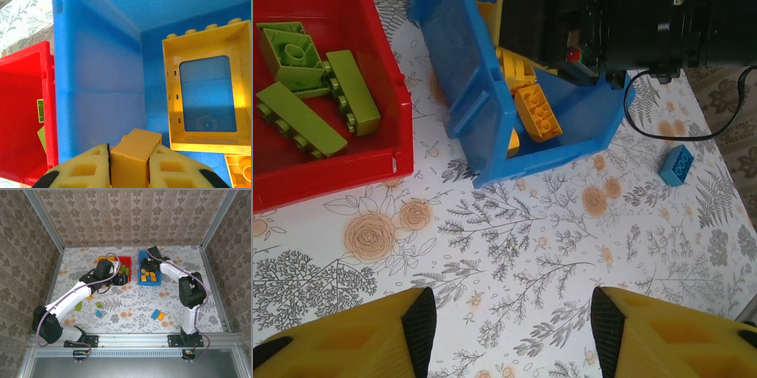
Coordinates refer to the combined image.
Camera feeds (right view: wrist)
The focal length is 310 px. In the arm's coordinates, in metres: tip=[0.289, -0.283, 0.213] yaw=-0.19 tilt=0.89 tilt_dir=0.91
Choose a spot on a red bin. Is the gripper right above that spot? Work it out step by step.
Red bin: pixel (348, 169)
Going straight down, the gripper lands at: (401, 294)
Offset right in the picture ≈ -0.054 m
Offset up in the picture ≈ 0.089 m
Picture right, in the arm's axes = (cos(yaw), sin(yaw)) = (cos(-0.19), sin(-0.19)) = (0.982, -0.189)
Picture up, in the arm's axes = (-sin(yaw), cos(yaw)) = (0.189, 0.982)
Move = offset right · picture right + offset up · picture up = -0.054 · (0.982, -0.189) + 0.089 · (0.189, 0.982) = (-0.036, 0.098) m
New position = tip + move = (0.289, -0.283) + (-0.036, 0.098) = (0.253, -0.185) m
Length of the move = √((-0.036)² + 0.098²) = 0.104 m
Lined up (within 0.02 m)? 0.104 ≥ 0.02, so no
